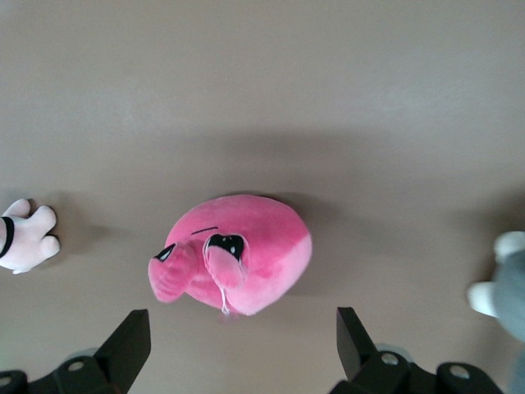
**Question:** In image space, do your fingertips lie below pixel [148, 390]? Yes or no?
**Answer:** No.

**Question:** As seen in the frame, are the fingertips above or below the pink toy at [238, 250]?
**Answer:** Below.

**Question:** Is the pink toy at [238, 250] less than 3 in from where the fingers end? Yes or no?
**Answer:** No.

